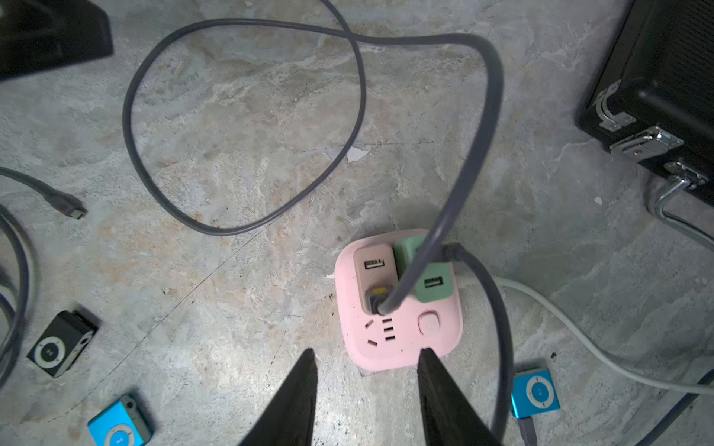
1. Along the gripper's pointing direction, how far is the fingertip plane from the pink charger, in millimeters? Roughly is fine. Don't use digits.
Seventy-six millimetres.
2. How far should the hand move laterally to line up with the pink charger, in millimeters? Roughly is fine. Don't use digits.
Sixteen millimetres to the right.
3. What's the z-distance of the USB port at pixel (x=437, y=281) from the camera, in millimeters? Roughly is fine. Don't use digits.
One hundred sixty-six millimetres.
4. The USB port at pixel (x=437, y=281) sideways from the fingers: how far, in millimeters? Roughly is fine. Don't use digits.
Forty-eight millimetres to the right.
